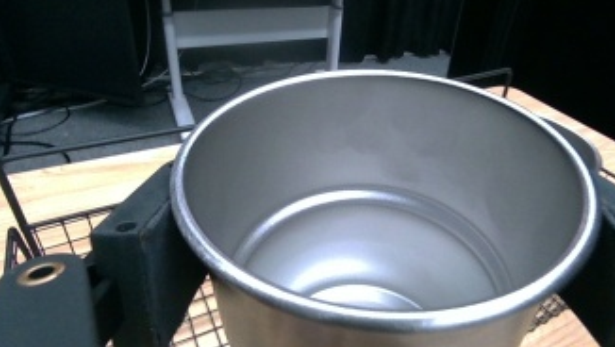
Operator: Find the depth of the plain steel cup at (380, 210). Give it in m. Digits only. Answer "None" if you can't see it.
Robot: 0.13
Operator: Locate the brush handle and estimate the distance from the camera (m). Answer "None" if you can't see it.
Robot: None
Operator: Let me check the distance from the spot at pixel (227, 6) to the spot at pixel (317, 55). Give it in m. Digits only.
Robot: 0.61
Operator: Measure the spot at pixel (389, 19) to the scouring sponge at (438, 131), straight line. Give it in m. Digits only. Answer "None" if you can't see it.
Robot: None
Operator: By how much does the camera's distance to the spot at pixel (404, 263) exceed its distance to the spot at pixel (121, 306)? Give it in m. Digits only.
Robot: 0.06
